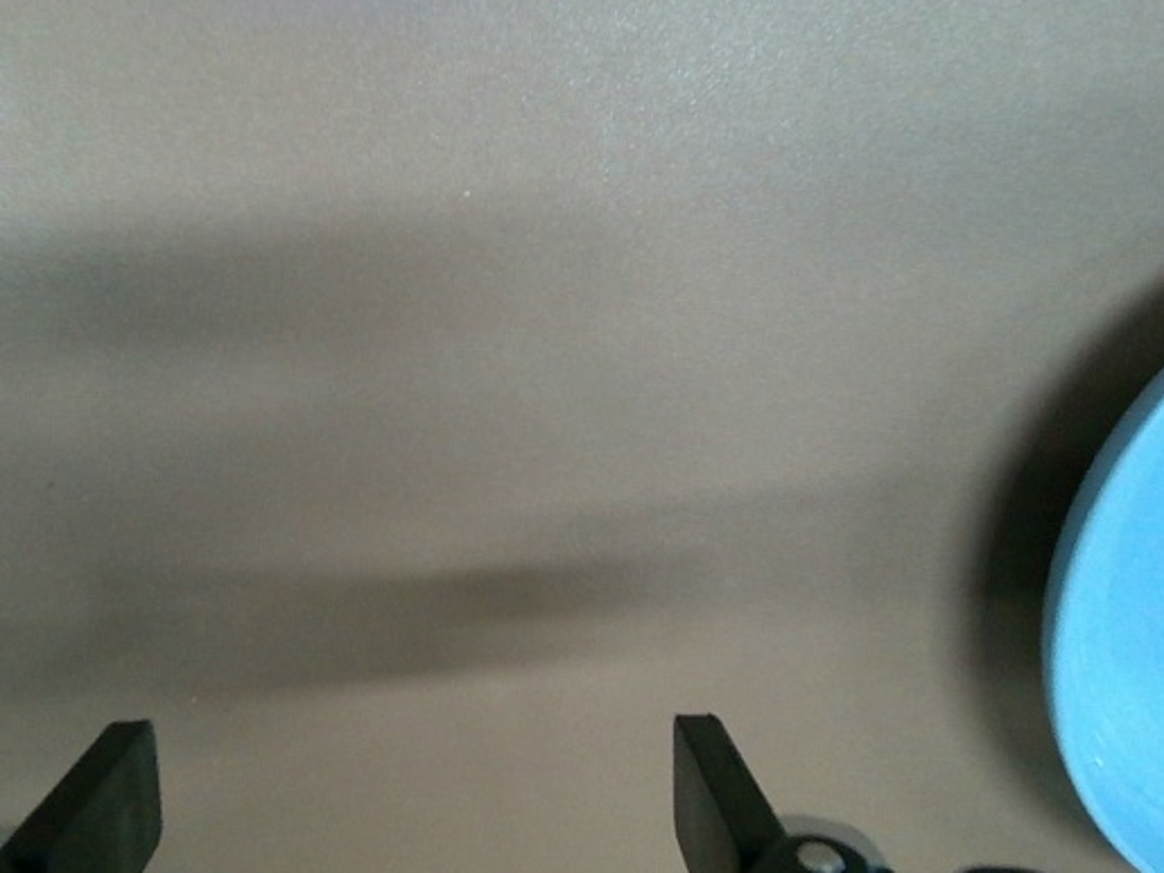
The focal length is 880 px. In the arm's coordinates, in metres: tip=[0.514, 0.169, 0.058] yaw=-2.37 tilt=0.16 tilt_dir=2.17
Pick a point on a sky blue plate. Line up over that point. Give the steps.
Sky blue plate: at (1119, 593)
Going straight down, the gripper lands at: (436, 578)
Error right in the picture: about 0.170 m
Error up in the picture: about -0.003 m
Picture right, in the arm's axes = (cos(yaw), sin(yaw)) = (cos(-2.37), sin(-2.37)) = (-0.717, -0.697)
Picture up, in the arm's axes = (-sin(yaw), cos(yaw)) = (0.697, -0.717)
Move = error right * picture right + error up * picture up = 0.170 * (-0.717, -0.697) + (-0.003) * (0.697, -0.717) = (-0.124, -0.116) m
Goal = tip + move = (0.514, 0.169) + (-0.124, -0.116) = (0.390, 0.053) m
Distance to move = sqrt((-0.124)^2 + (-0.116)^2) = 0.170 m
Lined up before moving (within 0.02 m)? 0.170 >= 0.02, so no
